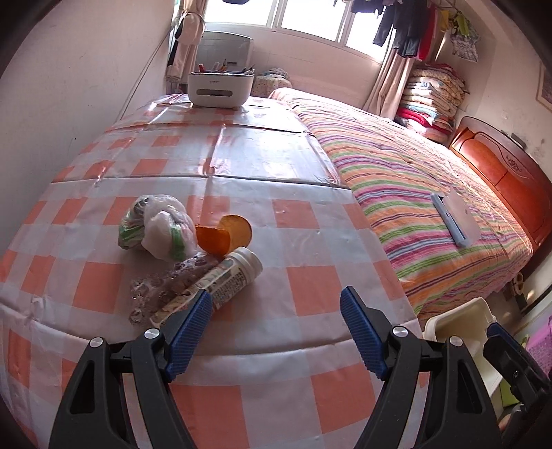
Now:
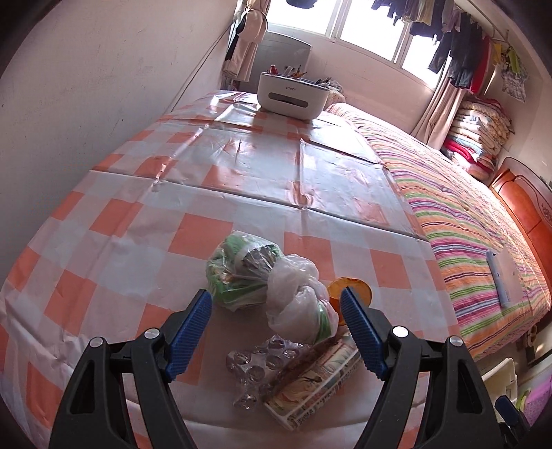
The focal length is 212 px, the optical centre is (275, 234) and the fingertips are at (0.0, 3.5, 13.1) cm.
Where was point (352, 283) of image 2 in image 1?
[230, 219]
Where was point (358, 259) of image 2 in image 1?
[259, 208]
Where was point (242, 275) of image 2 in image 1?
[134, 219]
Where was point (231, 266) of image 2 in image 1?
[130, 215]
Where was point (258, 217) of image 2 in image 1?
[169, 189]
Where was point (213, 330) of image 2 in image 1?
[127, 269]
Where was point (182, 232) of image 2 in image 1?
[113, 210]
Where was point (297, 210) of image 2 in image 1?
[204, 178]
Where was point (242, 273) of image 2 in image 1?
[135, 217]
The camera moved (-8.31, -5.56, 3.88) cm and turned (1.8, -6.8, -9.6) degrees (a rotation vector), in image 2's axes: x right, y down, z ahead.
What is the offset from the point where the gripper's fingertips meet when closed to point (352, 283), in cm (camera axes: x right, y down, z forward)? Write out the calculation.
Match in image 1: (230, 219)
Lens distortion: small
Without the rotation = (230, 219) rotated by (-1.8, 6.8, 9.6) degrees = (258, 221)
Disparity in x = 258 - 352 = -94 px
Pixels from centre = 258 - 275 = -17 px
Depth = (focal length × move right - pixels from centre × move ahead) / disparity = (212 × (-8.31) - (-17) × 3.88) / (-94) = (-1761.72 - (-65.96)) / (-94) = -1695.76 / (-94) = 18.0 cm
Right of the camera ≈ 6.9 cm
Down from the camera ≈ 4.4 cm
From the fingertips = (right, down, depth) - fingertips = (6.9, 4.4, 18.0) - (0.0, 3.5, 13.1) = (6.9, 0.9, 4.9) cm
Would closing now pinch that exact spot? no
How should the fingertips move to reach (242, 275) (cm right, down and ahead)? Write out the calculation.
Match in image 1: (134, 219)
Lens distortion: too large to triangulate
Depth ≈ 13.9 cm
Right of the camera ≈ -2.3 cm
Down from the camera ≈ 2.8 cm
From the fingertips = (right, down, depth) - fingertips = (-2.3, 2.8, 13.9) - (0.0, 3.5, 13.1) = (-2.3, -0.7, 0.8) cm
Would closing now pinch that exact spot? maybe
